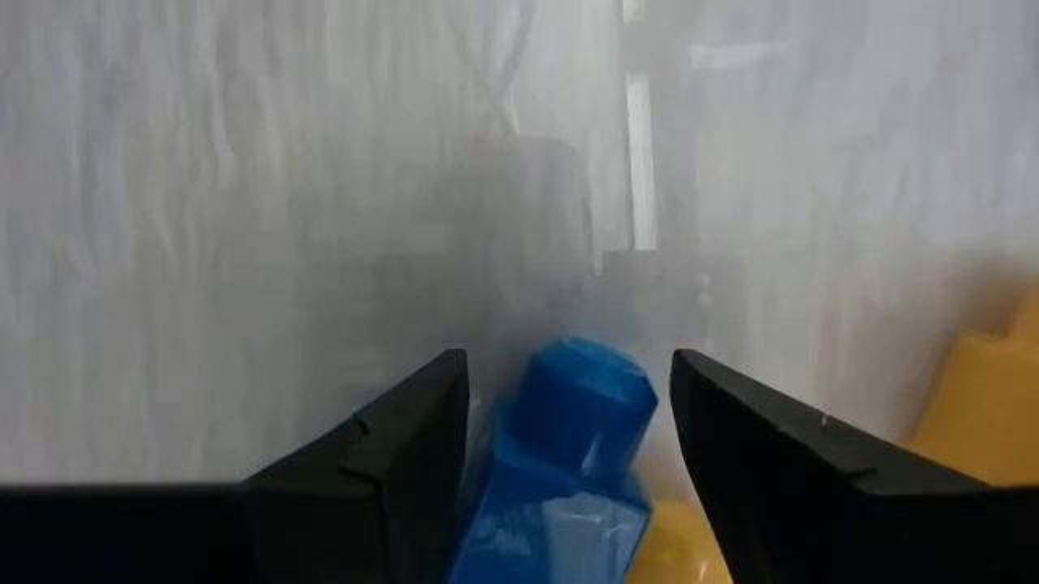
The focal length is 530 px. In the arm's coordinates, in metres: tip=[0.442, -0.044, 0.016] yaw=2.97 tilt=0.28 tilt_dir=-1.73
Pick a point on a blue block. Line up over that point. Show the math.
Blue block: pixel (572, 430)
Where the gripper would land: (569, 377)
Gap right in the image ≈ -0.001 m
Gap up in the image ≈ -0.008 m
Image right, in the arm's axes = (cos(yaw), sin(yaw)) = (cos(2.97), sin(2.97)) = (-0.985, 0.171)
Image up, in the arm's axes = (-sin(yaw), cos(yaw)) = (-0.171, -0.985)
Move = gap right × image right + gap up × image up = -0.001 × (-0.985, 0.171) + (-0.008) × (-0.171, -0.985) = (0.002, 0.008) m
New position = tip + move = (0.442, -0.044) + (0.002, 0.008) = (0.444, -0.036) m
Length of the move = √(0.002² + 0.008²) = 0.008 m
Already lined up (within 0.02 m)? 0.008 < 0.02, so yes
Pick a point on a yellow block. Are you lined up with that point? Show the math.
Yellow block: pixel (992, 390)
Where the gripper would land: (569, 377)
Gap right in the image ≈ 0.090 m
Gap up in the image ≈ -0.004 m
Image right, in the arm's axes = (cos(yaw), sin(yaw)) = (cos(2.97), sin(2.97)) = (-0.985, 0.171)
Image up, in the arm's axes = (-sin(yaw), cos(yaw)) = (-0.171, -0.985)
Move = gap right × image right + gap up × image up = 0.090 × (-0.985, 0.171) + (-0.004) × (-0.171, -0.985) = (-0.088, 0.019) m
New position = tip + move = (0.442, -0.044) + (-0.088, 0.019) = (0.354, -0.025) m
Length of the move = √((-0.088)² + 0.019²) = 0.090 m
Lined up (within 0.02 m)? 0.090 ≥ 0.02, so no
